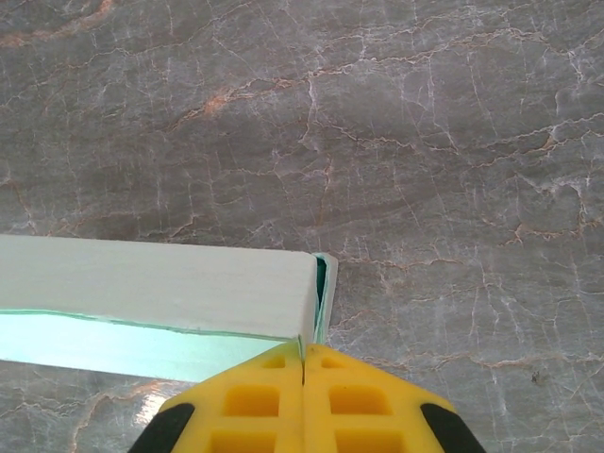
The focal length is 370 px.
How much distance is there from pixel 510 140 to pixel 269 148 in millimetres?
137

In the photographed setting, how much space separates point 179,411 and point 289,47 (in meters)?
0.220

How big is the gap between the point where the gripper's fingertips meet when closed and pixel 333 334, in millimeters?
119

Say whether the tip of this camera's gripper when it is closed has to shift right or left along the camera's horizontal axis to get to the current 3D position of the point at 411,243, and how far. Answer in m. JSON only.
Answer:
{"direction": "right", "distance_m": 0.059}

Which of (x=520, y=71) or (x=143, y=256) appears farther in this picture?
(x=520, y=71)

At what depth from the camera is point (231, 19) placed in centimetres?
23.8

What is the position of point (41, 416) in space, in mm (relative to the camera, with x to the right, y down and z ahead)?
(-167, 122, 231)

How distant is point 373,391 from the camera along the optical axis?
0.071 m

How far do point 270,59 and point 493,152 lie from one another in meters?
0.144

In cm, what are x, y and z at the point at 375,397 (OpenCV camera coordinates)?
(1.3, 3.4, 7.1)

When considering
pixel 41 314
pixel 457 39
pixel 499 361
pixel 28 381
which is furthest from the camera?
pixel 28 381

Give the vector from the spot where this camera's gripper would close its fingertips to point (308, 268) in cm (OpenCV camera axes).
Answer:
(0.0, -2.2, 1.8)

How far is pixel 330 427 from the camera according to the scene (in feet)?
0.190

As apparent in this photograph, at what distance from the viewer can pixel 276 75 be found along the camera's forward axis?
22.9 centimetres

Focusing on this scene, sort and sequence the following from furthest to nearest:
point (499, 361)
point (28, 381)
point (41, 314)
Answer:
point (28, 381)
point (499, 361)
point (41, 314)

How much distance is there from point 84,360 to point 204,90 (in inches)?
6.89

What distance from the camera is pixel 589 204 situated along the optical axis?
0.194 meters

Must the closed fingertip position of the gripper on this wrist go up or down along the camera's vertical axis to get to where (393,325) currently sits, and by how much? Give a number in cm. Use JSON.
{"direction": "down", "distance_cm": 2.1}

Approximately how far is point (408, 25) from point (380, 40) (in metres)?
0.018

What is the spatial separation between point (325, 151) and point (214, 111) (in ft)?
0.249

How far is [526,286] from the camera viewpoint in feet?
0.638

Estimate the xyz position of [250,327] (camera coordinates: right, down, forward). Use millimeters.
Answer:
(-14, 27, 95)

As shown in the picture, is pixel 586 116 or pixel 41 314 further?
pixel 586 116

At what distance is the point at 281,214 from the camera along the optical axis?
0.219 m

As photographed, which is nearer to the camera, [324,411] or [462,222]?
[324,411]

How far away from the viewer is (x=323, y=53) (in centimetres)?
22.6

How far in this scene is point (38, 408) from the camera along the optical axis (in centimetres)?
23.2
